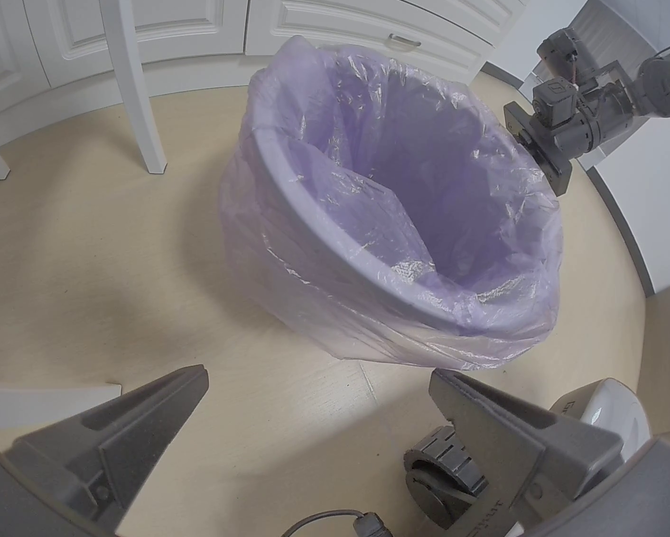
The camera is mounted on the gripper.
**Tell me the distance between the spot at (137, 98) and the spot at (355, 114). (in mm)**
approx. 259 mm

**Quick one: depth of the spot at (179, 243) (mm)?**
approx. 294 mm

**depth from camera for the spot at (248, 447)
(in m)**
approx. 0.237 m

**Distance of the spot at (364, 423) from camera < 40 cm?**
yes

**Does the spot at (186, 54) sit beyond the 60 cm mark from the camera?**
no

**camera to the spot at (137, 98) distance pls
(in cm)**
approx. 19.5 cm

